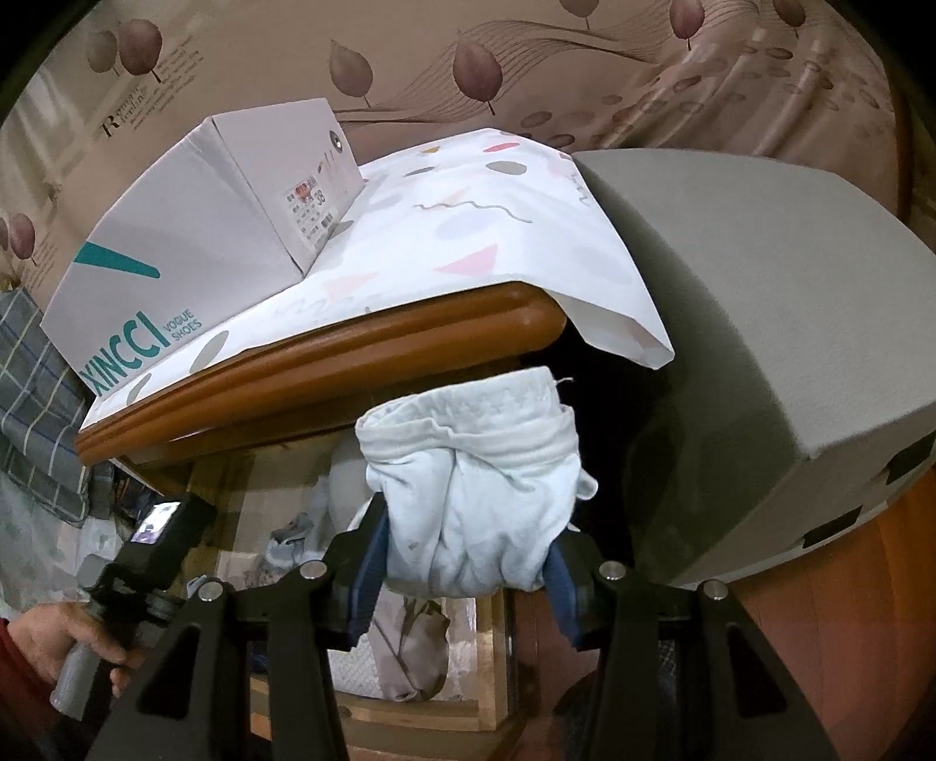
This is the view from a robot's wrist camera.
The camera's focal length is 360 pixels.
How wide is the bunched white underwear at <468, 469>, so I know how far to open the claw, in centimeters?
5.7 centimeters
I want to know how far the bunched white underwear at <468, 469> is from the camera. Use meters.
0.102 meters
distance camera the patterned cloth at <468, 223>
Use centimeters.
15.8 centimeters
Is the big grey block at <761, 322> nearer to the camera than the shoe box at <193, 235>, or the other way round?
the big grey block
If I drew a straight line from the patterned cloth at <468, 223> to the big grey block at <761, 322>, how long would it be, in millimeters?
144 millimeters
